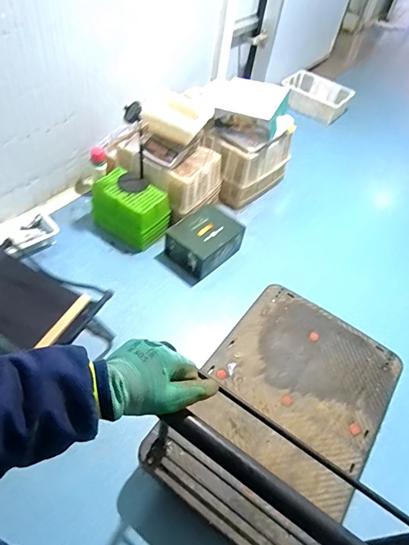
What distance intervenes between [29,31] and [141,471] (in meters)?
1.522

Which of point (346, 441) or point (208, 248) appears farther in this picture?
point (208, 248)

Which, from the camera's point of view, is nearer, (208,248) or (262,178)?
(208,248)

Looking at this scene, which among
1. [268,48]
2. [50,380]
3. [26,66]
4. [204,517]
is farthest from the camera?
[268,48]

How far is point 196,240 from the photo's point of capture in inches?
66.16

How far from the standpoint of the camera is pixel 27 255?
168.0 cm

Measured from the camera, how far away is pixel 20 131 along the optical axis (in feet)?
5.045

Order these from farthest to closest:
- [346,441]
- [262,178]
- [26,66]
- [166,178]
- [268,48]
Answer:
[268,48], [262,178], [166,178], [26,66], [346,441]

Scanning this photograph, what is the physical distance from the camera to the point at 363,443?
1.168 metres

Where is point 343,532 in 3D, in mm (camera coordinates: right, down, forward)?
(135, 253, 366)

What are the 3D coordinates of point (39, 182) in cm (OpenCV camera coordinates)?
(-73.1, -40.0, 172.9)

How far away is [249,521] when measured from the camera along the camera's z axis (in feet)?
3.281

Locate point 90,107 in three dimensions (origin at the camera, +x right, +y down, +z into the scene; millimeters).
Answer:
(-517, -745, 1776)

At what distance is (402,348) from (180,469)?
1.185 meters

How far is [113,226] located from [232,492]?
3.838 feet

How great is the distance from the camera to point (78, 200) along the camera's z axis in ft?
6.188

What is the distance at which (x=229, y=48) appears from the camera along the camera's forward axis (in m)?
2.266

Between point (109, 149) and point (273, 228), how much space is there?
0.924 meters

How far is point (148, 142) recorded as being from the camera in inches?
67.27

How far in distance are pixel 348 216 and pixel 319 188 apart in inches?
9.43

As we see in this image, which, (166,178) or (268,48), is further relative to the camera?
(268,48)

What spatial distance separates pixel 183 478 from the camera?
41.30 inches

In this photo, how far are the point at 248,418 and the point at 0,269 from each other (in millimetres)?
943
